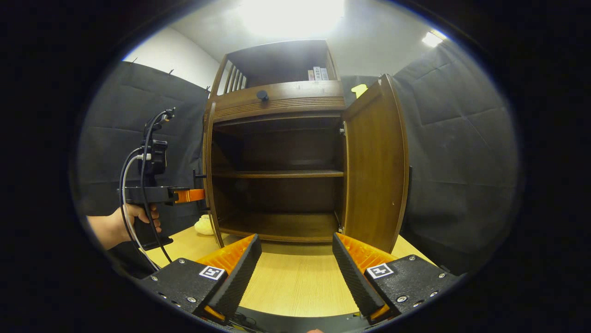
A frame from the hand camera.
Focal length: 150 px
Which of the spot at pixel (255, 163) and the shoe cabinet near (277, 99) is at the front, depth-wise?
It's the shoe cabinet near (277, 99).
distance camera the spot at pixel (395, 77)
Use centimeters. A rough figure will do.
Close to 73 cm.
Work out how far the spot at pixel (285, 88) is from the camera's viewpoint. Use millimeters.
445 mm.
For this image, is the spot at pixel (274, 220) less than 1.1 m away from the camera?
Yes.
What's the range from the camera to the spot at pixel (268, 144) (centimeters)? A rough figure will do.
About 81 cm.
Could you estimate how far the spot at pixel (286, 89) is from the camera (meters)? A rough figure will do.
0.44 m or so.
